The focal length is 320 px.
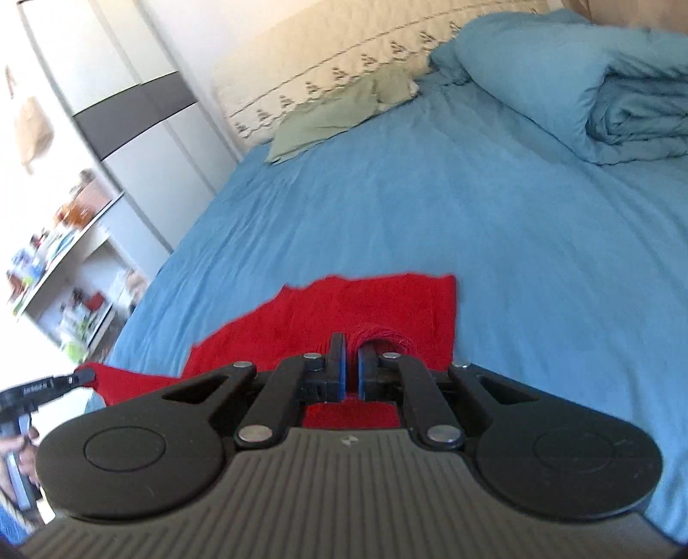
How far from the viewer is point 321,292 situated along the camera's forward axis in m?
0.505

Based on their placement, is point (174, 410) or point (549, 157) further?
point (549, 157)

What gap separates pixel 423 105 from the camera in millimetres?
1027

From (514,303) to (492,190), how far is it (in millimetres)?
246

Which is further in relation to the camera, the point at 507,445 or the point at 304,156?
the point at 304,156

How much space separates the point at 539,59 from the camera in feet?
1.289

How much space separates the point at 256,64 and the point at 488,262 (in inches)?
58.26

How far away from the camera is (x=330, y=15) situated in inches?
43.15

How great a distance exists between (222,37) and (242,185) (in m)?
0.995

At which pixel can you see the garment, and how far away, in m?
[379,301], 0.432 m

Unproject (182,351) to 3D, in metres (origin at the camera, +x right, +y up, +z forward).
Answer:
(-0.337, -0.151, 0.581)

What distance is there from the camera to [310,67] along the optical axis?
4.053 feet

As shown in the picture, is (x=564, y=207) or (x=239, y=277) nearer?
(x=564, y=207)

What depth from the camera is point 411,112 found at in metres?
1.026

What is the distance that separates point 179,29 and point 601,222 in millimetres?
2194

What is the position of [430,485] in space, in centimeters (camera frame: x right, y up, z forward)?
(1.4, -3.5, 4.5)

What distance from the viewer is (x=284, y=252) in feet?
2.248

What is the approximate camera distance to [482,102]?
77.9cm
